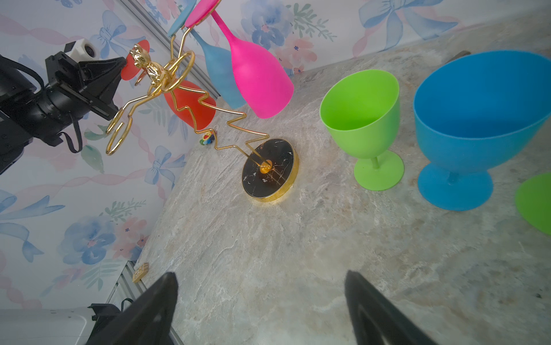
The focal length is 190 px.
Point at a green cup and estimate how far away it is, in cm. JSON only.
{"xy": [360, 103], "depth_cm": 26.0}
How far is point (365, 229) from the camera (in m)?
0.31
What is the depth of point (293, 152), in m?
0.44
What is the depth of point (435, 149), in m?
0.18
